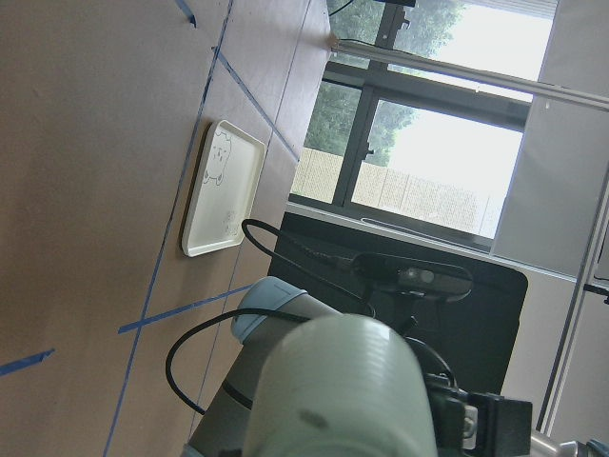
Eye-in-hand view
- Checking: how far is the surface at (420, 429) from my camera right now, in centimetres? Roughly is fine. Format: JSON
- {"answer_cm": 16}
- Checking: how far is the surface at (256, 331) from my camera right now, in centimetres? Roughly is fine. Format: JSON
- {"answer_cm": 46}
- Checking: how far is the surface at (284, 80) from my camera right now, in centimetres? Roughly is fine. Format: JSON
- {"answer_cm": 100}
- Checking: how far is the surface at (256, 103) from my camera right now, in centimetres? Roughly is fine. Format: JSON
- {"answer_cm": 85}
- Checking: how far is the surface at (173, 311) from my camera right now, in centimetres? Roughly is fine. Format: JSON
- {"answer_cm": 72}
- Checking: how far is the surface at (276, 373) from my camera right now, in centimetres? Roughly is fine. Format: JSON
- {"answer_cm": 19}
